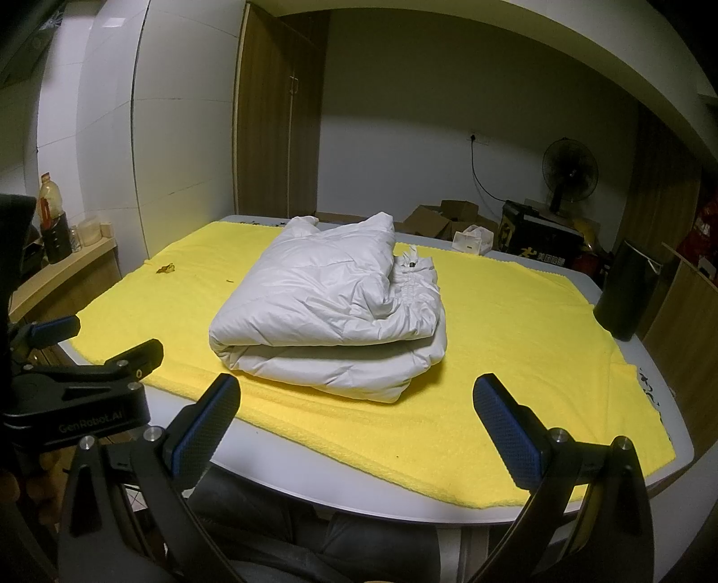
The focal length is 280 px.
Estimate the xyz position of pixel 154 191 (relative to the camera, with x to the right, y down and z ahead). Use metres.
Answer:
(-0.643, -0.335, 0.662)

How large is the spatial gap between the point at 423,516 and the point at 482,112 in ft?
7.34

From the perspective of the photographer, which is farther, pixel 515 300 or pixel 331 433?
pixel 515 300

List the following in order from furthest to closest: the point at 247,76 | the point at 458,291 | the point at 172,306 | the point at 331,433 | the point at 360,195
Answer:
the point at 360,195, the point at 247,76, the point at 458,291, the point at 172,306, the point at 331,433

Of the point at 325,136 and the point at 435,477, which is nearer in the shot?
the point at 435,477

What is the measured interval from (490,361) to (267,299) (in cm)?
36.3

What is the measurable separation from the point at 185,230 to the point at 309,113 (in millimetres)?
1334

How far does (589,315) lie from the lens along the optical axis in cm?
55.9

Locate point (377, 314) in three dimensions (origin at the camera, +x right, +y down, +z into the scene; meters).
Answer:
(0.022, 0.019, 0.298)

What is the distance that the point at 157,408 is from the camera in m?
0.29

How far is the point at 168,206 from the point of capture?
0.74 m

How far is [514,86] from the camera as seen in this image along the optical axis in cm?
134.2

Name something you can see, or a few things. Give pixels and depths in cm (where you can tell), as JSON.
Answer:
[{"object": "black bin", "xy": [628, 292]}, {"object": "white padded jacket", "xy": [332, 310], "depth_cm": 29.4}, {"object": "yellow cloth", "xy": [516, 332], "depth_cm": 48.8}, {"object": "fan", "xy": [570, 173], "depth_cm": 128.1}]

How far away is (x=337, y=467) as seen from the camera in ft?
0.85

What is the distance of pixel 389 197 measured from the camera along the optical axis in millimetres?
2092

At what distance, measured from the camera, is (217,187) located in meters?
0.98

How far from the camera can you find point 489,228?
165.1 cm

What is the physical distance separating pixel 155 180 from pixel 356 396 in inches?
34.27
